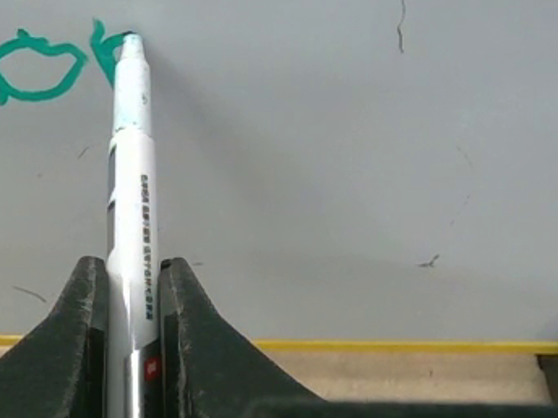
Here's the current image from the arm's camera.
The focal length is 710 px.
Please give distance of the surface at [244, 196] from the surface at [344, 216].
3.0 cm
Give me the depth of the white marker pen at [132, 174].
13.9 cm
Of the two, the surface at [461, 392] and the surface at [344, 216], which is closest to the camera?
the surface at [344, 216]
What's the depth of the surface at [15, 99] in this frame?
17.5 cm
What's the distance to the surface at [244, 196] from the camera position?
20.4 cm
